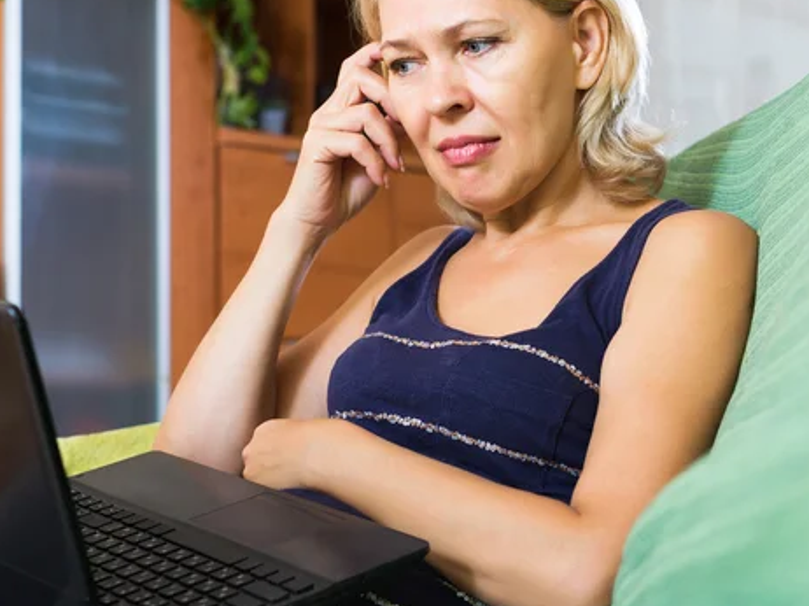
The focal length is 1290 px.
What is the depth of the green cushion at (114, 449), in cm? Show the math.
Edge pixels: (60, 451), (156, 436)
Physical span ≈ 11.1 cm
Apparent span = sqrt((156 - 60)^2 + (451 - 436)^2) = 97 px
Distance from the camera = focal length * physical span / apparent span = 1290 * 11.1 / 97 = 147.6 cm
